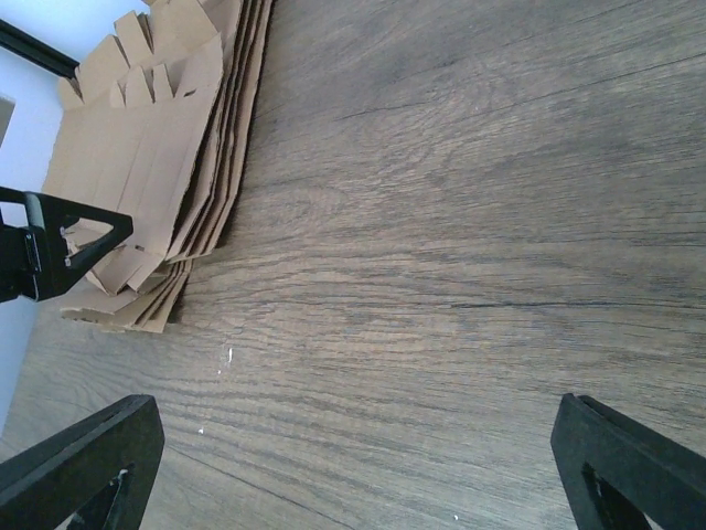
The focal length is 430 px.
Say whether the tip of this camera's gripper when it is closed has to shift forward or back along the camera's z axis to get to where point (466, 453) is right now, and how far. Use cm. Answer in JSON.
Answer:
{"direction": "forward", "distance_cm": 11.2}

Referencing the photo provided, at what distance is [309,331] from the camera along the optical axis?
291 mm

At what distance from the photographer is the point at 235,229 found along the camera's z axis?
0.376 meters

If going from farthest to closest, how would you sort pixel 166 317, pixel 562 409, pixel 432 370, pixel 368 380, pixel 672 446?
1. pixel 166 317
2. pixel 368 380
3. pixel 432 370
4. pixel 562 409
5. pixel 672 446

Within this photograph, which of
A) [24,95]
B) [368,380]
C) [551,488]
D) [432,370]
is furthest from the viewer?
[24,95]

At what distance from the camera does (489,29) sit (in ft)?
0.852

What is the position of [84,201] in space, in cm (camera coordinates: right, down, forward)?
(-37.8, -9.0, 60.5)

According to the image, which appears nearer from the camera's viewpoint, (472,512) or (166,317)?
(472,512)

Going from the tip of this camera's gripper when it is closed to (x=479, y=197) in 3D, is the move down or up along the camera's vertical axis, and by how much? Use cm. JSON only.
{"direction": "up", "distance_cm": 7.2}

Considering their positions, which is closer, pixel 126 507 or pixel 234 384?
pixel 126 507

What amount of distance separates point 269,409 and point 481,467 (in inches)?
5.95

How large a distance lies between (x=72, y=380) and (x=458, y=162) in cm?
51.4

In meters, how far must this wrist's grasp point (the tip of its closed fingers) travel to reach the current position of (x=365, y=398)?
0.161

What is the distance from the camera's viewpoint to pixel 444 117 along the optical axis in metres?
0.265

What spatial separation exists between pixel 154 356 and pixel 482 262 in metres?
0.325

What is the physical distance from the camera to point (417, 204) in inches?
10.29

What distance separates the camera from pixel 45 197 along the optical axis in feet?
0.874

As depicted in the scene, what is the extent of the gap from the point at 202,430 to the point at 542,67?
339 mm

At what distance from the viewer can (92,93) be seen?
2.311 ft

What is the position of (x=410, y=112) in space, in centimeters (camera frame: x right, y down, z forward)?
(4.0, -10.1, 28.3)

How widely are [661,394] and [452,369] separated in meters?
0.088

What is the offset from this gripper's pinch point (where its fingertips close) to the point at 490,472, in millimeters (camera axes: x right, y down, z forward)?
(63, 62, 103)

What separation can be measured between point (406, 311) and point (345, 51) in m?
0.221

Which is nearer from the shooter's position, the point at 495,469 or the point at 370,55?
the point at 495,469

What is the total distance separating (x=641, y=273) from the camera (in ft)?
0.591

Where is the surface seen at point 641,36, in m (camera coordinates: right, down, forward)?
(0.139, -0.109, 0.203)

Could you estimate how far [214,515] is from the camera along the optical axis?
30.4 centimetres
